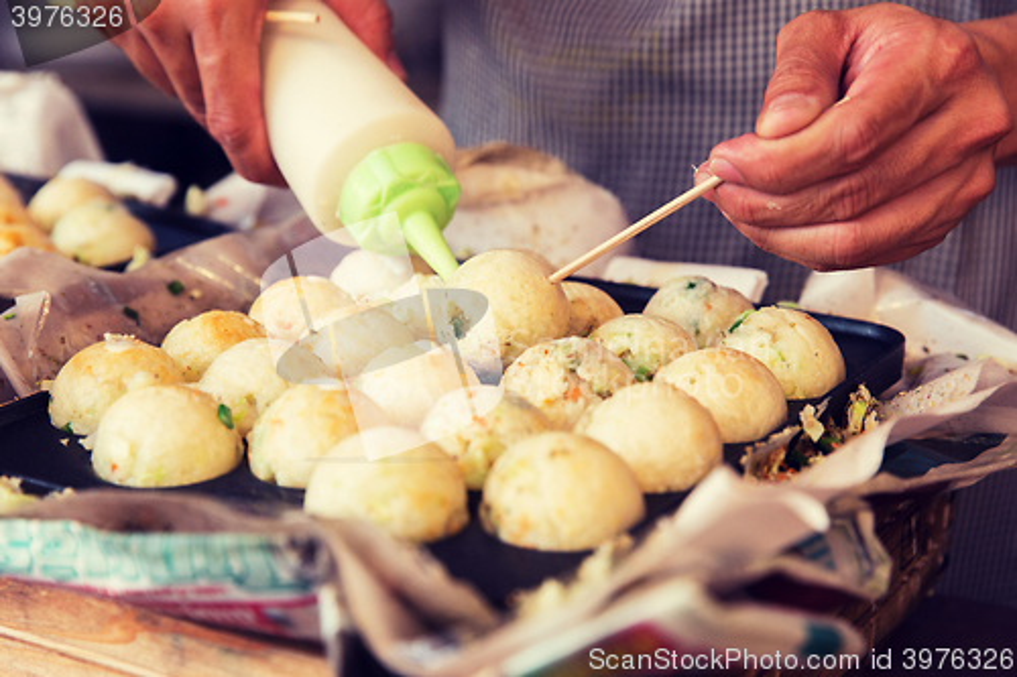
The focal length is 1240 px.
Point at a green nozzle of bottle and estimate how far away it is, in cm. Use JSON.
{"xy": [401, 204], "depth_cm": 43.4}
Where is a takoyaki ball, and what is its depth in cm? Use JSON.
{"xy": [560, 495], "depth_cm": 31.3}
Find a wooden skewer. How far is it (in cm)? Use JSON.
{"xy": [635, 228], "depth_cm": 39.2}
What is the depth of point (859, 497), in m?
0.328
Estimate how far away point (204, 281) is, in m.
0.504
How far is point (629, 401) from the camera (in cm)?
34.4
